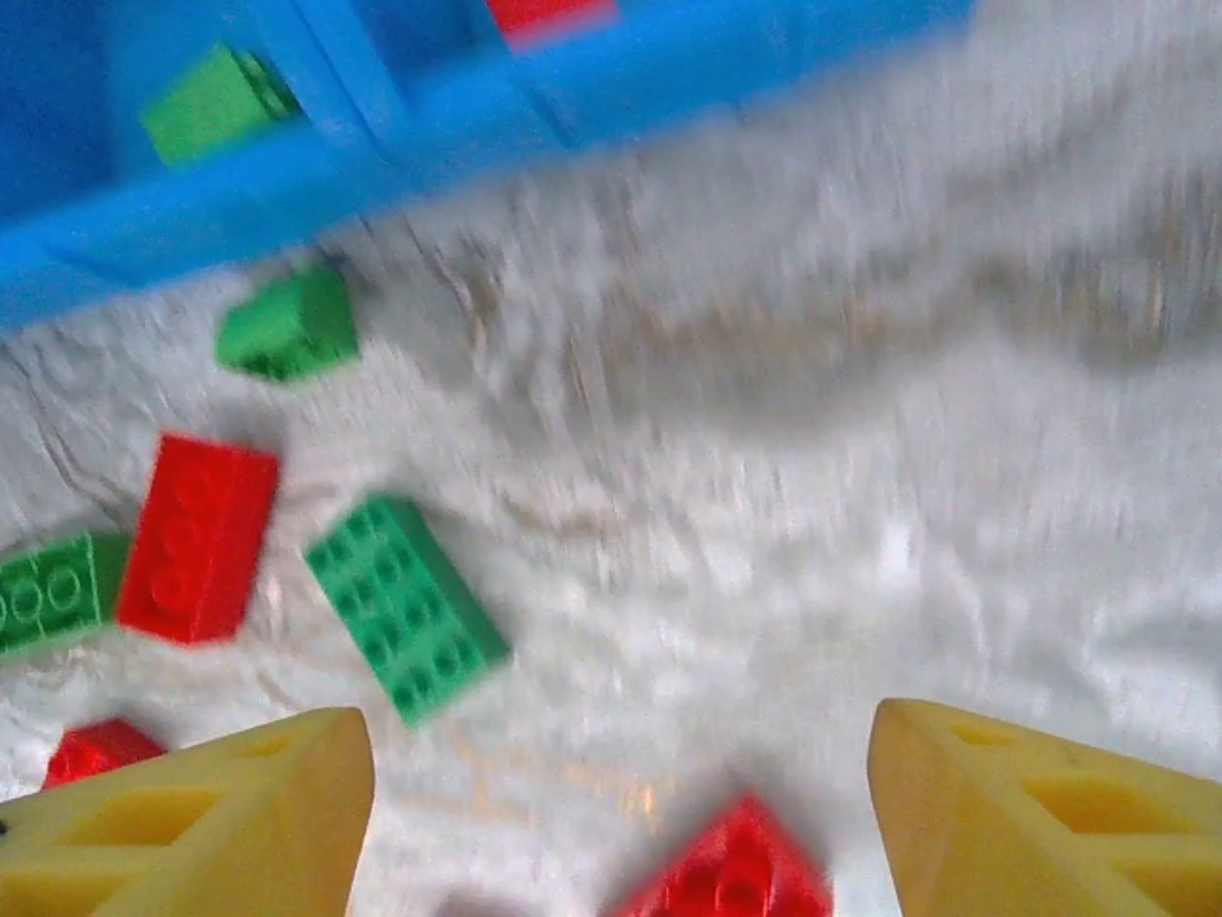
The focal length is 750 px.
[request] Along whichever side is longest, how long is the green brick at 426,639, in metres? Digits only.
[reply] 0.061
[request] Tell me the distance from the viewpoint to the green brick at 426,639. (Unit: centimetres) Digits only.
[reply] 21.3
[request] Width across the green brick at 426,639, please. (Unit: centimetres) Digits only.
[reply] 3.5
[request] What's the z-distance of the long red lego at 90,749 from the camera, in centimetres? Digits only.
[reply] 23.9
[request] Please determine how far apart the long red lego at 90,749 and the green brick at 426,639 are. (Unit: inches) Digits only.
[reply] 5.0
